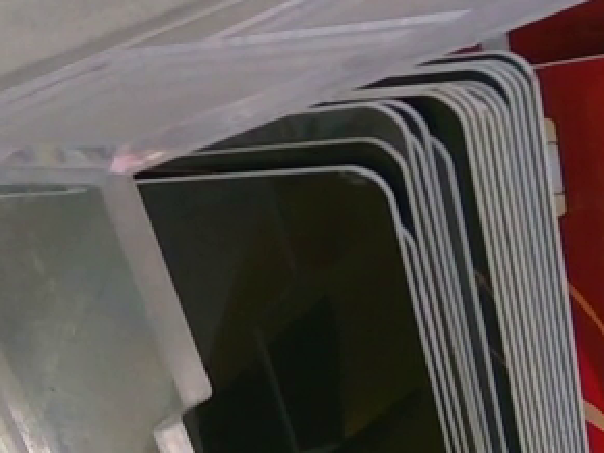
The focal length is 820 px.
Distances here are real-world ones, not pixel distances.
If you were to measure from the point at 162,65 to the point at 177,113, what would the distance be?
34mm

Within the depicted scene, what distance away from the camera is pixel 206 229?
2.74 inches

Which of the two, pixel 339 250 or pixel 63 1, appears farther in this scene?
pixel 63 1

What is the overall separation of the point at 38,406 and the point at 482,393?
0.059 meters

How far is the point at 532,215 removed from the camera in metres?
0.070

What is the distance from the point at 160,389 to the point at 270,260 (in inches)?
0.77

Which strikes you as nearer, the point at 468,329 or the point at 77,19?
the point at 468,329

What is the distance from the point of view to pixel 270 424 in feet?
0.249

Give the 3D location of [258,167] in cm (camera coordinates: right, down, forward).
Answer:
(-0.4, -0.5, 6.7)

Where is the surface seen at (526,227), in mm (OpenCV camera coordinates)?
(18, 0, 70)

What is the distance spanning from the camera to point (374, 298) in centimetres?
6.6

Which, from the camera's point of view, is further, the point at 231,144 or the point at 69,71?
the point at 69,71

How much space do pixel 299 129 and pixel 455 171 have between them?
13 mm

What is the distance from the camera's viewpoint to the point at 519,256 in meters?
0.070

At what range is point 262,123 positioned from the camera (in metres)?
0.065

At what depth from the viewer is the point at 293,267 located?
6.8 centimetres

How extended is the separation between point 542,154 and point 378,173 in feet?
0.049

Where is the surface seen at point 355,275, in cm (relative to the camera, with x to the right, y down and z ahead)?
(0.4, 0.4, 6.6)

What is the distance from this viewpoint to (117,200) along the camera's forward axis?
0.071m

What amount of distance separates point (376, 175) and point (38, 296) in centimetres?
4.5

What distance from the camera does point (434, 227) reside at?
0.065 metres
